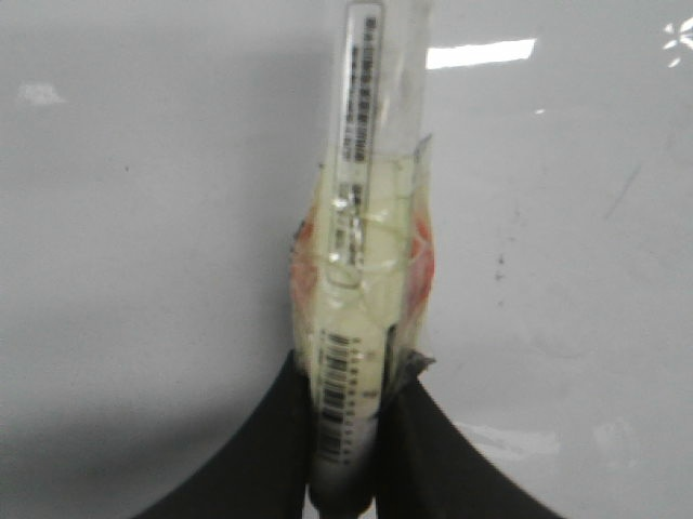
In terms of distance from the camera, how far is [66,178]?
13.0 centimetres

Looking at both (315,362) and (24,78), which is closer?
(315,362)

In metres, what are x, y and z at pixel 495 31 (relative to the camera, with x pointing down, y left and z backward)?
(-0.048, -0.035, -0.127)

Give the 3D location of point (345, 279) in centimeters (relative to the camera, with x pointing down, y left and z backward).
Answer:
(0.7, 0.0, -8.4)

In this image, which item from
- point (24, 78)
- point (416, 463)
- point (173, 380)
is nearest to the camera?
point (416, 463)

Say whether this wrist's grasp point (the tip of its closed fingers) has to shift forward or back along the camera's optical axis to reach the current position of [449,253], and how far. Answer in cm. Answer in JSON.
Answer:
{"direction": "forward", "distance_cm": 2.4}

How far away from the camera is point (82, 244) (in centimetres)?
13.5

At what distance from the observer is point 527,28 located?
0.127m

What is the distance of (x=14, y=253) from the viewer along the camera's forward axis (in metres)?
0.134

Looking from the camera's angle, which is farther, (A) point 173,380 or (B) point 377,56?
(A) point 173,380

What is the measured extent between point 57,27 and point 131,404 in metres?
0.097

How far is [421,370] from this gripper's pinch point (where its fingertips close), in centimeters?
3.3

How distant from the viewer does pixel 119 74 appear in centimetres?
12.4

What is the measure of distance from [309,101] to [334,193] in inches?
2.10

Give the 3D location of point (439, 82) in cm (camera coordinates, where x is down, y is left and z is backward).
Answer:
(-3.7, -2.2, -12.9)

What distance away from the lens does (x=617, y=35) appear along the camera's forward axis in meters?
0.129

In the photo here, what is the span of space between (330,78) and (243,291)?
5.9 centimetres

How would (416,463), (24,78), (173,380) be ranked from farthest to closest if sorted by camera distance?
(173,380) → (24,78) → (416,463)

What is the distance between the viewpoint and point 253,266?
0.456 feet

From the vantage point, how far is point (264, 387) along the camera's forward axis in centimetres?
14.9

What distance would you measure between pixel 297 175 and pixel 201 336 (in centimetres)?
5.1

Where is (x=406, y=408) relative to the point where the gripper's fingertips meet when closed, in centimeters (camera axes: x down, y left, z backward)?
(-0.5, -1.0, 2.7)

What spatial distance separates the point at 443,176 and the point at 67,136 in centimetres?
9.1

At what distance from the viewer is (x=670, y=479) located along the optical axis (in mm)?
169

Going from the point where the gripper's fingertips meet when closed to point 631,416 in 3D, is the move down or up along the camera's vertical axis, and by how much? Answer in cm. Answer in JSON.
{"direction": "down", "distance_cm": 2.0}

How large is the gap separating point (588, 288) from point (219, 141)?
0.346 feet

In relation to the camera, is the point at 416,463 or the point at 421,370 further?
the point at 421,370
